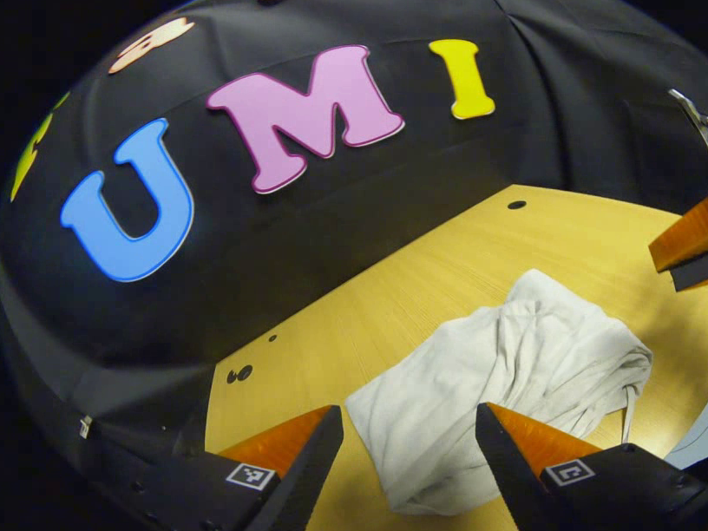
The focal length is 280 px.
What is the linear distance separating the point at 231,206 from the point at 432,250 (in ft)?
1.581

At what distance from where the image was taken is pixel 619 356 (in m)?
0.167

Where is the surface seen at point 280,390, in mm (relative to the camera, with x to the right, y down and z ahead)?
(-153, 267, 479)

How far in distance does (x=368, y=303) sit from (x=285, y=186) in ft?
1.089

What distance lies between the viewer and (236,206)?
52.6cm

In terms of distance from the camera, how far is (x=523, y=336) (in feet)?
0.821

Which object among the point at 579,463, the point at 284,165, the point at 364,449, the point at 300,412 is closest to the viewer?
the point at 579,463

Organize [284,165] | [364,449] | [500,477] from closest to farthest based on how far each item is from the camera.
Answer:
1. [500,477]
2. [364,449]
3. [284,165]

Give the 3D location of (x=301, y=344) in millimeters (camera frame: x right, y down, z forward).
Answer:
(-121, 195, 585)

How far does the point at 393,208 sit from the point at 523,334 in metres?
0.490

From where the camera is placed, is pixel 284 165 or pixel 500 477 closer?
pixel 500 477

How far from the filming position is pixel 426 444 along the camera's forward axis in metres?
0.227

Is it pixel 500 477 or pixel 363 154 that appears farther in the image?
pixel 363 154

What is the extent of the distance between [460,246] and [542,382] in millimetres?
464

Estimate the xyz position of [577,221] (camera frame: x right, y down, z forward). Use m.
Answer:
(0.497, -0.128, 0.474)

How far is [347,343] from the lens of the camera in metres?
0.507

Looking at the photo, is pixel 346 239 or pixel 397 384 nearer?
pixel 397 384

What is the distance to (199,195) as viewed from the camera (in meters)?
0.483

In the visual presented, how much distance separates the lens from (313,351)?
53.7 cm

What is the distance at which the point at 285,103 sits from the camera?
1.514ft

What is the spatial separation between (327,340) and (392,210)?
0.380 meters

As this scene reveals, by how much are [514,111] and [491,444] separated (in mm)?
972

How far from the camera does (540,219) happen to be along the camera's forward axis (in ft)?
1.823
